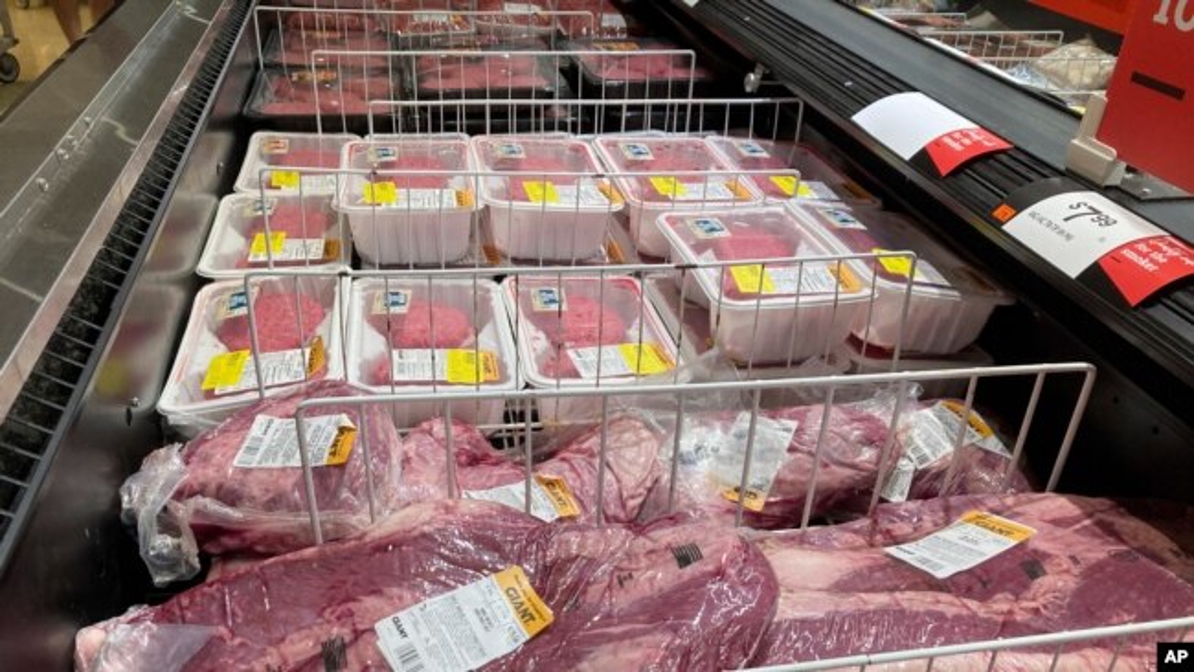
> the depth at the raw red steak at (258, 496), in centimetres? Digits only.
100.7
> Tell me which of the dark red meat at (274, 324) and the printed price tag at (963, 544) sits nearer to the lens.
printed price tag
